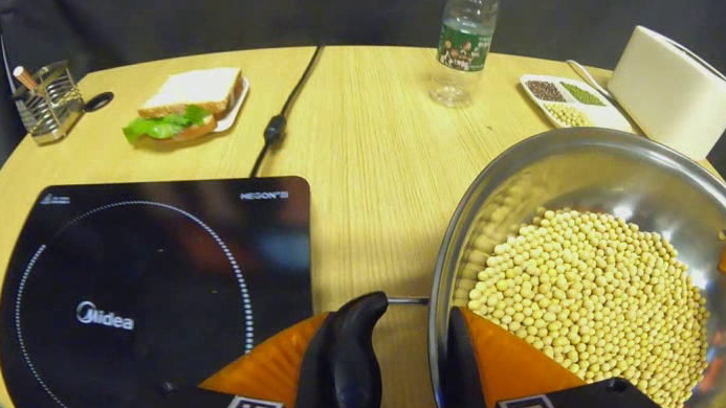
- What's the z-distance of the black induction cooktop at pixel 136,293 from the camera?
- 173mm
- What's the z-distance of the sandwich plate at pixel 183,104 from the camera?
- 326mm
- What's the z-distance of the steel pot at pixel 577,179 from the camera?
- 209mm
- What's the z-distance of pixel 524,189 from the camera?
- 199mm
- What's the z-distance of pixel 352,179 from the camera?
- 316mm
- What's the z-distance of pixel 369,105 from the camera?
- 405mm
